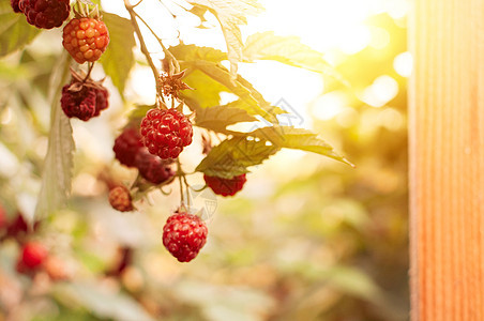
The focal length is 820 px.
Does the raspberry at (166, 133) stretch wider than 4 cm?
No.
